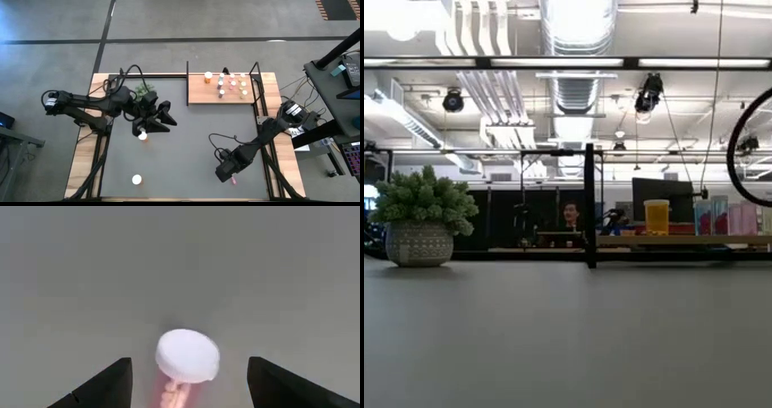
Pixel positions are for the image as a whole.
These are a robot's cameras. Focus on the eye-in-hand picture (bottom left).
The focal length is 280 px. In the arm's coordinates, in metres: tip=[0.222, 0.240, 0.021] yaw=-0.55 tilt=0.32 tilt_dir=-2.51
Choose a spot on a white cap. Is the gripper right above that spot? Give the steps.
White cap: pixel (179, 378)
Going straight down, the gripper lands at: (196, 366)
Gap right in the picture: about -0.006 m
Gap up in the picture: about -0.004 m
Picture right, in the arm's axes = (cos(yaw), sin(yaw)) = (cos(-0.55), sin(-0.55)) = (0.853, -0.523)
Picture up, in the arm's axes = (-sin(yaw), cos(yaw)) = (0.523, 0.853)
Move = gap right * picture right + gap up * picture up = -0.006 * (0.853, -0.523) + (-0.004) * (0.523, 0.853) = (-0.007, 0.000) m
Goal = tip + move = (0.222, 0.240) + (-0.007, 0.000) = (0.215, 0.240) m
Distance to move = sqrt((-0.007)^2 + 0.000^2) = 0.007 m
Lined up (within 0.02 m)? 0.007 < 0.02, so yes
